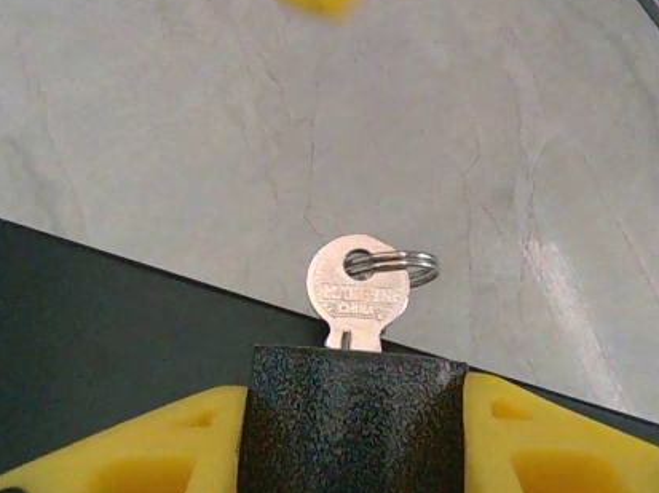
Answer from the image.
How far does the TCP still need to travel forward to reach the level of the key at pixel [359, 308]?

0.5 inches

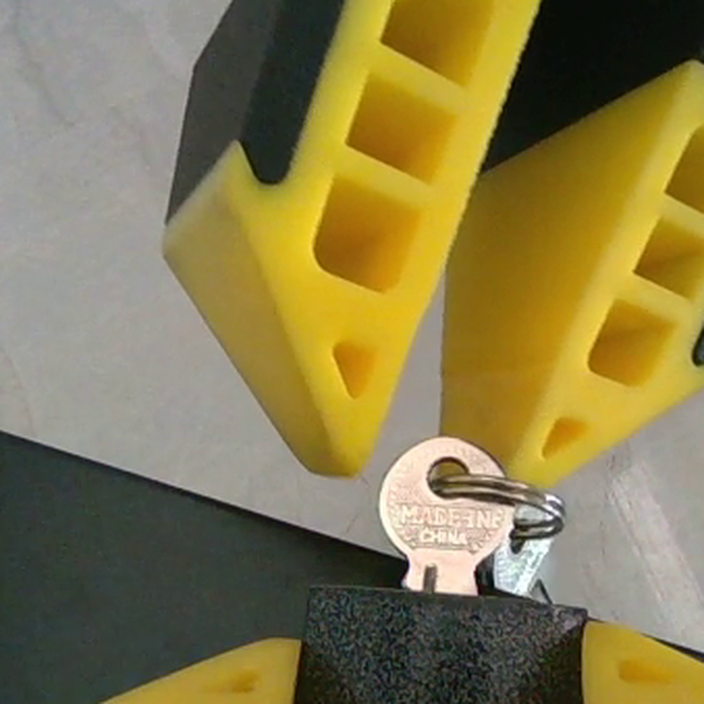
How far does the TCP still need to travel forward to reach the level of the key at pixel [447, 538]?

0.5 inches

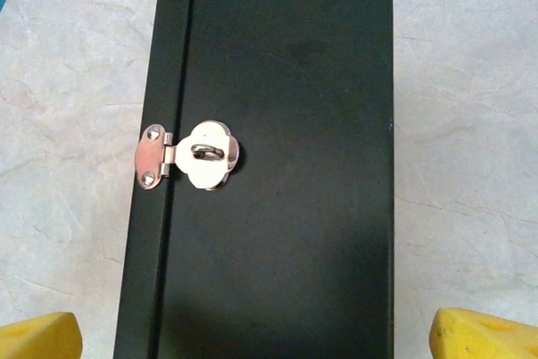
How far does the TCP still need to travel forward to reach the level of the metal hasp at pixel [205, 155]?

1.5 inches

